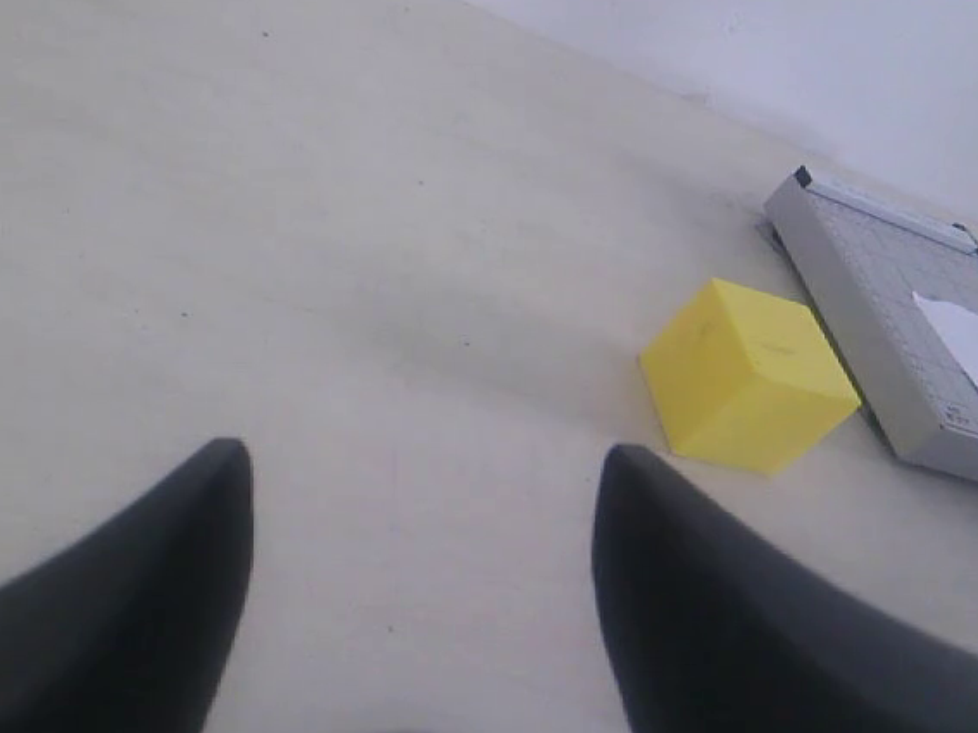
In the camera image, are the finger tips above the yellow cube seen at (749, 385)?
no
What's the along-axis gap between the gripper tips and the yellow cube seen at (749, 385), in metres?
0.213 m
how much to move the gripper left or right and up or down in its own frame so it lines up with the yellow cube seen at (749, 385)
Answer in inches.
5.4 in right, 3.3 in down
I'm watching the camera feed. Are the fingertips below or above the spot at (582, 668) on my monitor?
above
